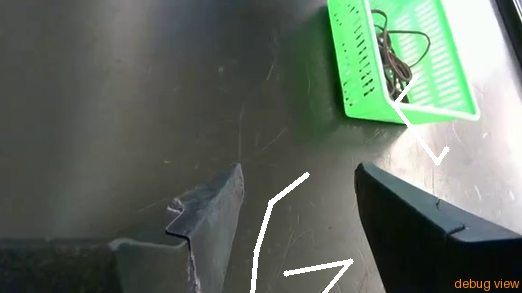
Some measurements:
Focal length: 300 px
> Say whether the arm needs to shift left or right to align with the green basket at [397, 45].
right
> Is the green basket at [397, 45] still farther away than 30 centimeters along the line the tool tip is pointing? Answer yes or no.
no
